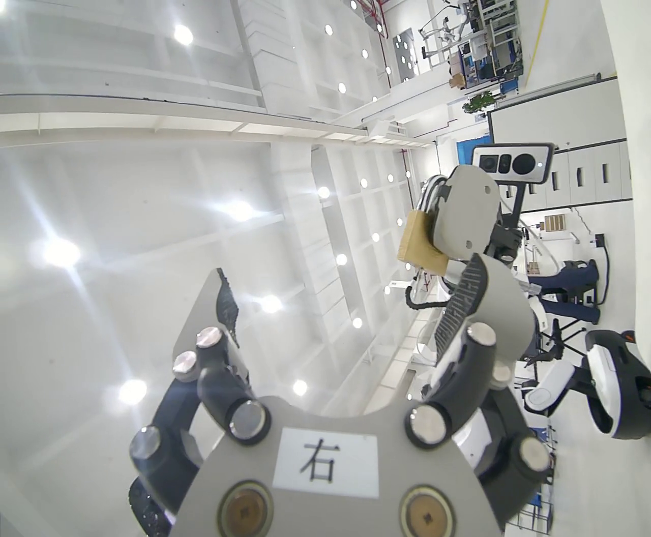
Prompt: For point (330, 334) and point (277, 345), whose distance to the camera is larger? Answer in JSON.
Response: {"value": "point (330, 334)"}

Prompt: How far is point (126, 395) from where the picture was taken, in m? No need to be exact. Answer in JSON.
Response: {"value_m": 2.8}

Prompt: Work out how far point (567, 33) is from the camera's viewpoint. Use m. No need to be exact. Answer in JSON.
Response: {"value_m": 2.2}

